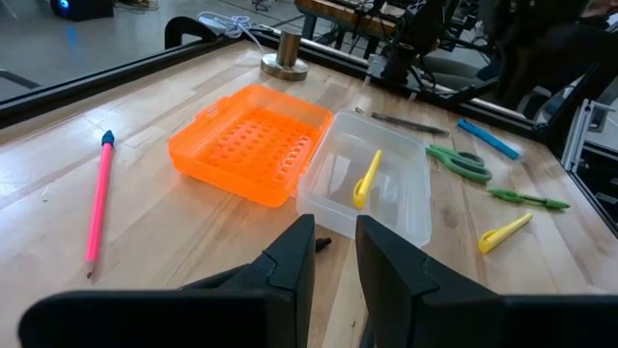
[request] Is the pink pencil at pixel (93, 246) on the gripper's right or left side?
A: right B: left
[reply] B: left
[request] Looking at this frame, how far are the fingertips from the yellow marker at pixel (494, 236)?
A: 66.7 cm B: 32.0 cm C: 289.2 cm D: 138.9 cm
[reply] B: 32.0 cm
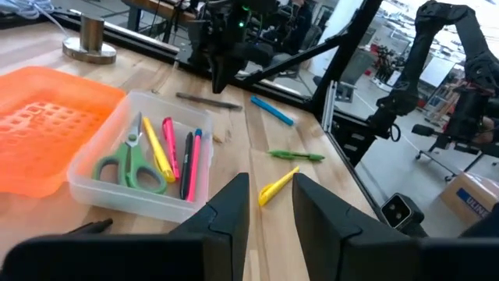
[request] Is the pink marker at pixel (196, 149) on the gripper's right or left side?
A: right B: left
[reply] B: left
[request] Looking at this frame, how far are the fingertips from the yellow marker at pixel (270, 190)?
A: 25.5 cm B: 36.9 cm
[reply] A: 25.5 cm
